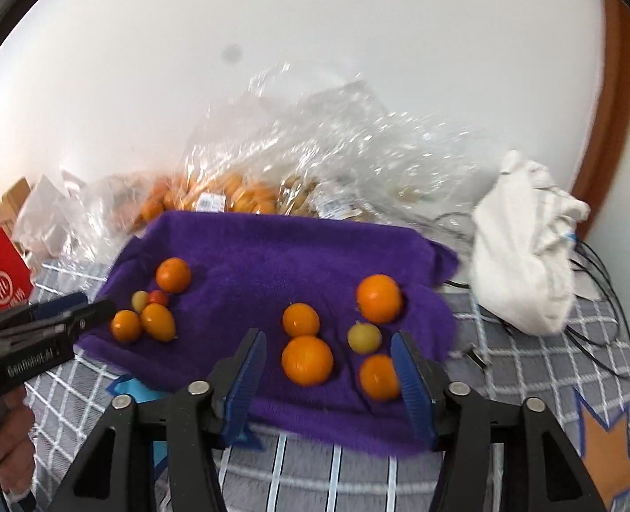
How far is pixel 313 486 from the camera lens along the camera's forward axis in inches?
5.73

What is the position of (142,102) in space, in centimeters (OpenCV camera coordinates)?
(-31.4, -28.0, 36.6)

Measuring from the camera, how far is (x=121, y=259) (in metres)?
0.271

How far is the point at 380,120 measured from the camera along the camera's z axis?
1.028 feet

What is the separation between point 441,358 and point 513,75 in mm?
408

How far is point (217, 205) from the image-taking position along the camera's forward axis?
35.8 cm

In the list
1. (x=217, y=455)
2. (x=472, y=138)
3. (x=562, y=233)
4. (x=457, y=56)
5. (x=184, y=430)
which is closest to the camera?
(x=184, y=430)

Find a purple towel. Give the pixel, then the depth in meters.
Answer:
(279, 247), 0.317 meters

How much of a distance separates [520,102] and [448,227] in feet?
0.822

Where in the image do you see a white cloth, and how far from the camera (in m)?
(524, 247), 0.202 m

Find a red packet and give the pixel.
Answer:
[1, 283]

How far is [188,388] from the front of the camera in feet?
0.235

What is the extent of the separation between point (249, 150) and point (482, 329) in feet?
1.206

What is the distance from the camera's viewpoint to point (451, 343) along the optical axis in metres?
0.202

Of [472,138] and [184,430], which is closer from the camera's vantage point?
[184,430]

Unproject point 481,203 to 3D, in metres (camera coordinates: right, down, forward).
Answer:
(0.205, -0.067, 0.292)

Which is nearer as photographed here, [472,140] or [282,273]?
[282,273]

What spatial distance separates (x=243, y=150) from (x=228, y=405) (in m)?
0.367

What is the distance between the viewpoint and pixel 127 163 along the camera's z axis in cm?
45.3

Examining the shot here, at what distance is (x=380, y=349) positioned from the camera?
0.220 metres
